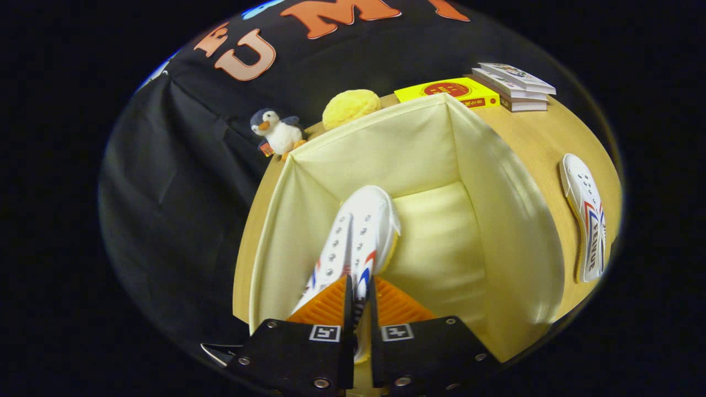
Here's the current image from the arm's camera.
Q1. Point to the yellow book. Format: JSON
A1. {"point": [449, 91]}

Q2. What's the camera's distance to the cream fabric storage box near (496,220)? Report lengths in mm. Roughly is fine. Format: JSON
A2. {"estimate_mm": 109}

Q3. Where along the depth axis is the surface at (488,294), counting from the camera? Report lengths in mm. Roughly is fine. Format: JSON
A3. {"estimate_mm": 132}

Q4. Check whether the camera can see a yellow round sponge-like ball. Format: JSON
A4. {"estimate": true}

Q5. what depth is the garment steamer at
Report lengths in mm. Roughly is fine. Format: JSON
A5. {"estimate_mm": null}

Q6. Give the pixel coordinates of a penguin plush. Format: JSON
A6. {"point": [277, 132]}

